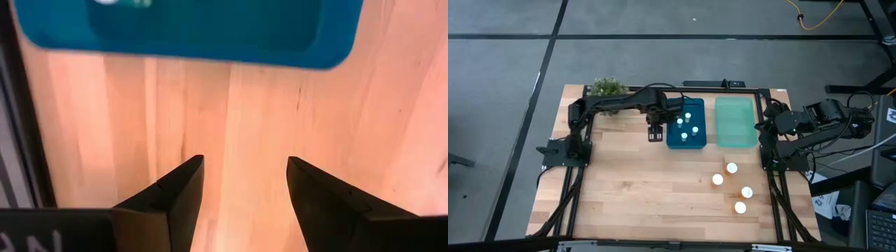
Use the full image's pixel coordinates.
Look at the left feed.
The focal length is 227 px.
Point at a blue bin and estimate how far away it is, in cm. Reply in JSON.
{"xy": [189, 35], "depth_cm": 23.1}
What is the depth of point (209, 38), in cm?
22.9
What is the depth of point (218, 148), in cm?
27.1
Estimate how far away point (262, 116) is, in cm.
25.2
